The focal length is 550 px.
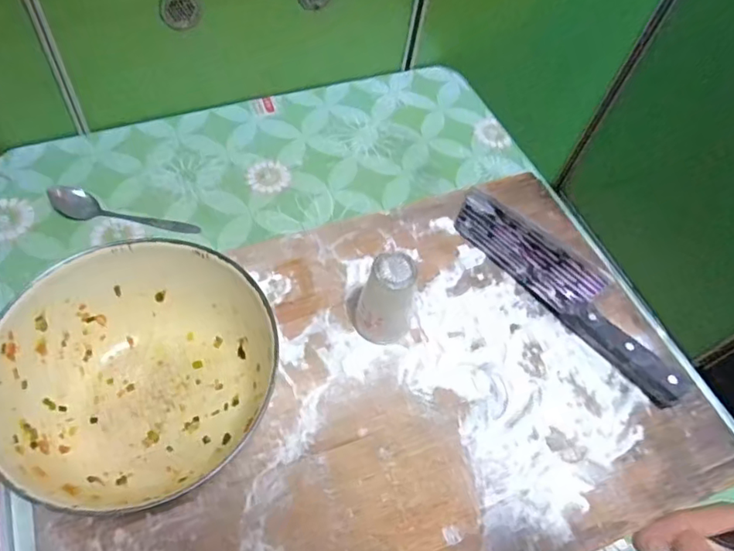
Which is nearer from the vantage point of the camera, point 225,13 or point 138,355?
point 138,355

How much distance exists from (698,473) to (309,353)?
0.340 m

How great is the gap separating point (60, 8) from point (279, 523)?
2.366 ft

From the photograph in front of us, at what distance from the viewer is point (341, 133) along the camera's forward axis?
67.6cm

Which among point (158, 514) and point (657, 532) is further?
point (158, 514)

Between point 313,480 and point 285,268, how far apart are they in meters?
0.203

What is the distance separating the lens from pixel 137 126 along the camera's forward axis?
2.125ft

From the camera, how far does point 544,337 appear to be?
524 millimetres

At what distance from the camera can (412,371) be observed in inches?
19.23

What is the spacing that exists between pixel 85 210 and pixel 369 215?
0.300m

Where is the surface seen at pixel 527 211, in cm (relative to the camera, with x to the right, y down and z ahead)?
(17.2, -6.9, 60.1)

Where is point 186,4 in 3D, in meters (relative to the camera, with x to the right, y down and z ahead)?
(-0.189, -0.282, 0.559)

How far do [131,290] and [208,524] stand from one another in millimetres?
199

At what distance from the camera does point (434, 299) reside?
1.748 feet

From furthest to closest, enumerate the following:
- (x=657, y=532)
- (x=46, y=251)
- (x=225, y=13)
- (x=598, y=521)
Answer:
(x=225, y=13), (x=46, y=251), (x=598, y=521), (x=657, y=532)

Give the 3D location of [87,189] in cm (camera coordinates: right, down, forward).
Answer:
(-30.4, -9.3, 57.8)

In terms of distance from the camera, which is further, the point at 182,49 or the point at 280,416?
the point at 182,49

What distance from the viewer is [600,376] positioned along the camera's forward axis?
507 mm

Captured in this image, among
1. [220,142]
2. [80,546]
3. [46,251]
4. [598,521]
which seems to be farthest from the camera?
[220,142]

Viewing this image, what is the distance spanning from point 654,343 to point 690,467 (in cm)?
11.3

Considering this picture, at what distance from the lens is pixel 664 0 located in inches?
35.43

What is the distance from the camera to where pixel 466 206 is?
60.3 centimetres

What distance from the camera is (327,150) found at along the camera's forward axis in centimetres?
65.6
